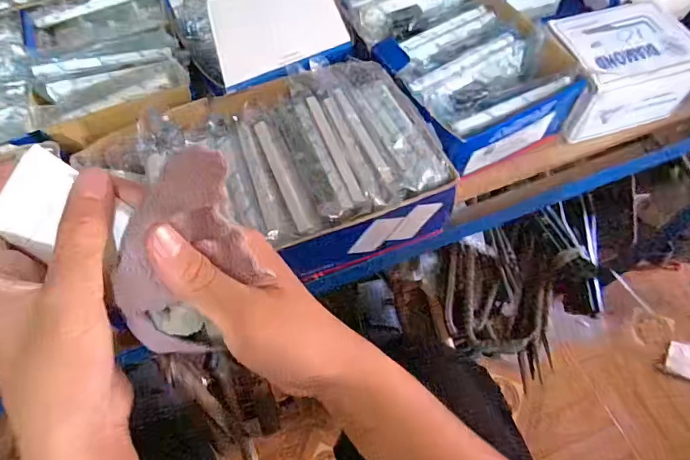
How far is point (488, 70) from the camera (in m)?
0.410
